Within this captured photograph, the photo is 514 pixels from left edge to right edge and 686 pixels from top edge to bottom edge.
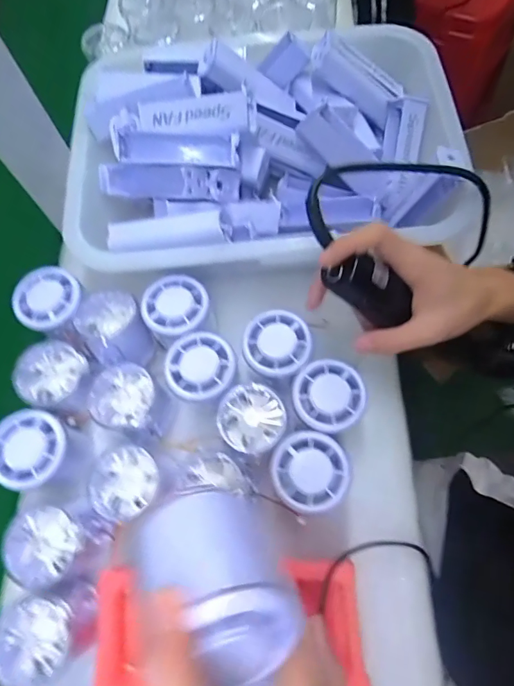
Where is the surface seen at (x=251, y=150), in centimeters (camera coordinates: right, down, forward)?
(-0.4, -17.5, 40.2)

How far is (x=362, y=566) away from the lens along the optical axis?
0.320 metres

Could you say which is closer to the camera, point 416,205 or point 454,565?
point 416,205

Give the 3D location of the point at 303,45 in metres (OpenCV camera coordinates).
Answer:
(0.047, -0.297, 0.441)

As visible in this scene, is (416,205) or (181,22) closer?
(416,205)

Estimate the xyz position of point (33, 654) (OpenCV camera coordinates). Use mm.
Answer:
(-147, 206, 299)

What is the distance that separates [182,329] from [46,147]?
0.669 ft

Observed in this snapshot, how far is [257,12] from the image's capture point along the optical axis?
54.4cm

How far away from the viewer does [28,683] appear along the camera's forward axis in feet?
0.964

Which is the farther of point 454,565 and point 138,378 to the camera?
point 454,565

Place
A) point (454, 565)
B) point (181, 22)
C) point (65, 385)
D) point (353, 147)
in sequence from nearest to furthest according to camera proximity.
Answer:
1. point (65, 385)
2. point (353, 147)
3. point (454, 565)
4. point (181, 22)

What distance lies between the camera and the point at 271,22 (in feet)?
1.822

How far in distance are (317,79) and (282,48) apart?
5.4 centimetres

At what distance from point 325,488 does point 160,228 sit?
246 millimetres

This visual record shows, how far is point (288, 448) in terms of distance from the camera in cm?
33.1

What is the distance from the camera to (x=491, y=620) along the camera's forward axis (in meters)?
0.421

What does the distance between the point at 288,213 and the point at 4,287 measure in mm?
428

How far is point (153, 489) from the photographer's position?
34.1 cm

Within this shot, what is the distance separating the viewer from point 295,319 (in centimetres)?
36.4

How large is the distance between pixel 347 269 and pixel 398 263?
1.61 inches

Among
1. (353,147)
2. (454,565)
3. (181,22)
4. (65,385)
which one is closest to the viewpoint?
(65,385)

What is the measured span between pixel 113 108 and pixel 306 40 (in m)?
0.207

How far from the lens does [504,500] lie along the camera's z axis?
0.491m
